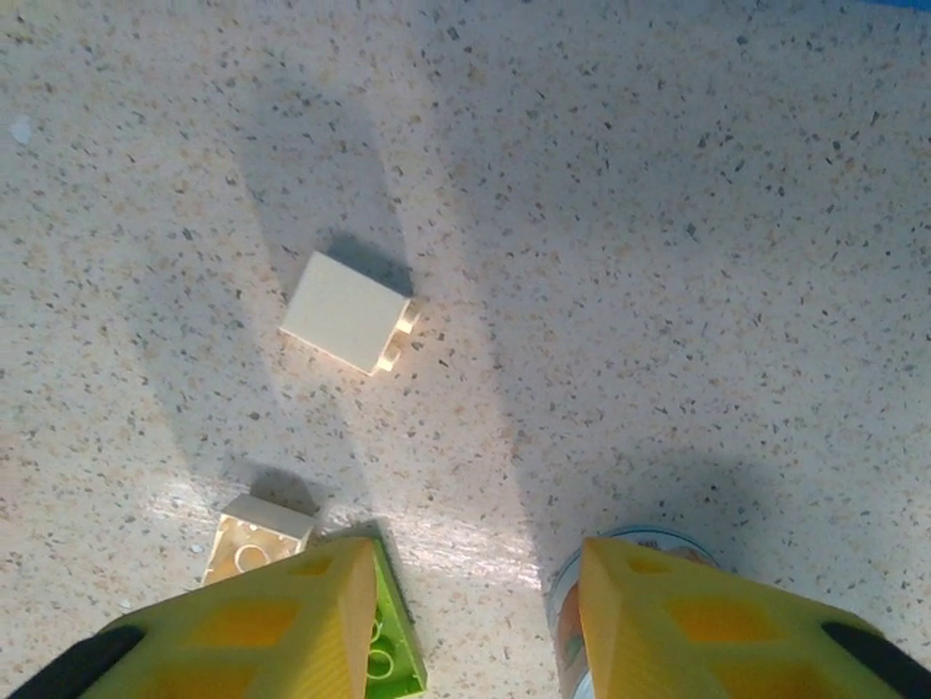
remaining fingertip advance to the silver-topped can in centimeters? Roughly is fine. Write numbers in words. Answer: Seven centimetres
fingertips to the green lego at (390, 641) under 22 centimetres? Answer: Yes
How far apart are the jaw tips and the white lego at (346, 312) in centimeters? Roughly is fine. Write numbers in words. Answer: Thirteen centimetres
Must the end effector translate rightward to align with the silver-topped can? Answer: Yes
